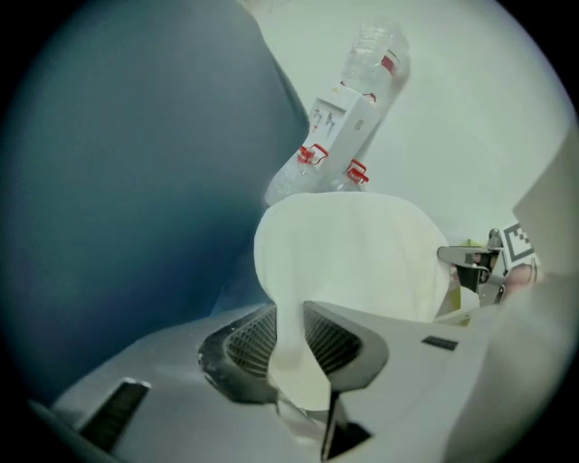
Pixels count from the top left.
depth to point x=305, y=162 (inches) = 24
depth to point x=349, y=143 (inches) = 27
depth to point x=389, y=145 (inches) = 25
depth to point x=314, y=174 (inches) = 26
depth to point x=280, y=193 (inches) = 26
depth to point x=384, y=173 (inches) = 28
